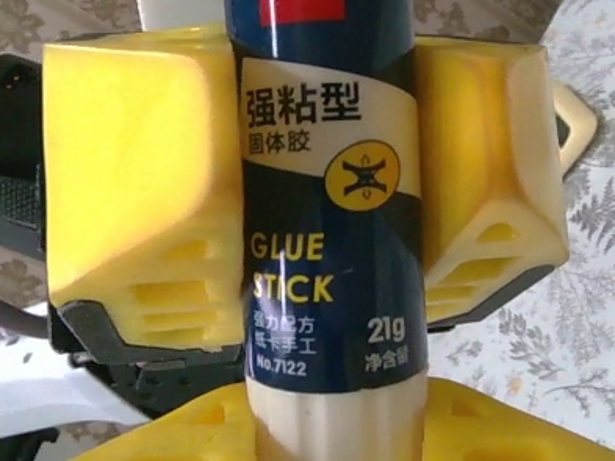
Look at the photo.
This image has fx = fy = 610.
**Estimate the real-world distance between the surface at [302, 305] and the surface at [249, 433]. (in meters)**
0.02 m

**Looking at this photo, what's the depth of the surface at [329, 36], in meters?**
0.07 m

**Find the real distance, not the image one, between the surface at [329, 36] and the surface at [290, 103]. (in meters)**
0.01 m

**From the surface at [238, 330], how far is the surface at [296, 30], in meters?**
0.05 m

